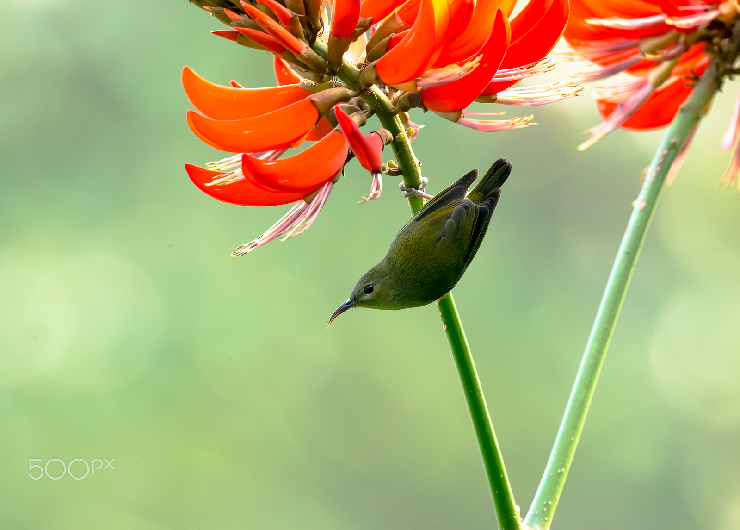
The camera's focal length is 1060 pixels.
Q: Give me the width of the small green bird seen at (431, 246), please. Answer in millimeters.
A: 33mm
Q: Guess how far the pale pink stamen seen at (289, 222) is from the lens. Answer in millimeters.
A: 395mm
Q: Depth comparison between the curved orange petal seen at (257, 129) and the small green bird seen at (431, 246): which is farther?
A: The small green bird
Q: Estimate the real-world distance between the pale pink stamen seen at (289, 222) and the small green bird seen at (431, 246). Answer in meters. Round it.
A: 0.09m
